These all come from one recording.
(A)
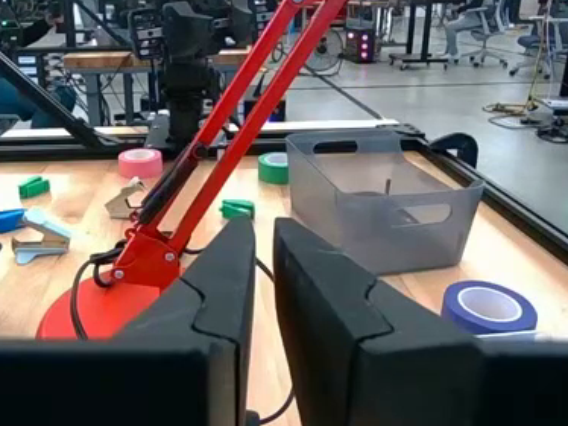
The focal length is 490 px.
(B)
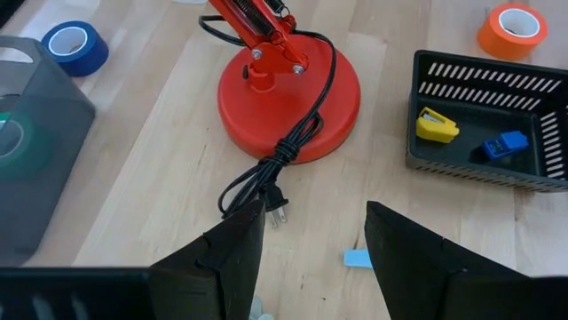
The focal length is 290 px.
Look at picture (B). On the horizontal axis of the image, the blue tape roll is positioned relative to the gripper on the left.
